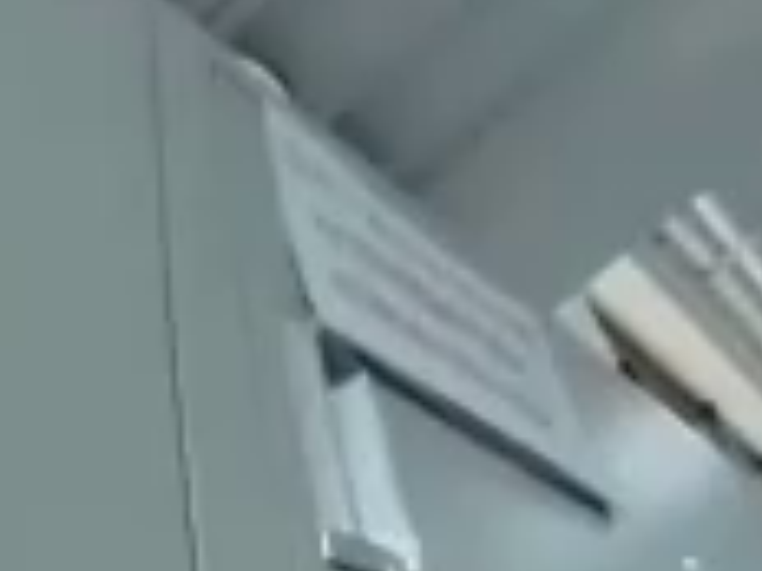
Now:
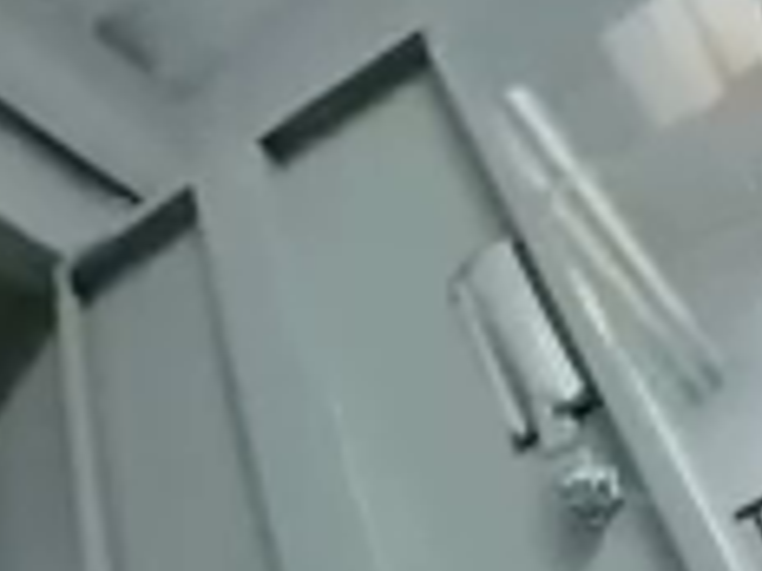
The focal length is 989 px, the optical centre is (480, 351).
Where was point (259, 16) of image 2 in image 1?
[489, 105]
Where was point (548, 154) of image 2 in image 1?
[711, 232]
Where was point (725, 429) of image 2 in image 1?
out of view
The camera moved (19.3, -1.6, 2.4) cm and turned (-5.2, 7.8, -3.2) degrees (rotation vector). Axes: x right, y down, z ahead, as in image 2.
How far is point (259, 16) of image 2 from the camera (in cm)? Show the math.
In image 1: (489, 105)
Lens distortion: too large to triangulate
Estimated depth ≈ 165.1 cm
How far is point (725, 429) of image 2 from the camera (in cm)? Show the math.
In image 1: out of view, so can't triangulate
Estimated depth ≈ 665.0 cm
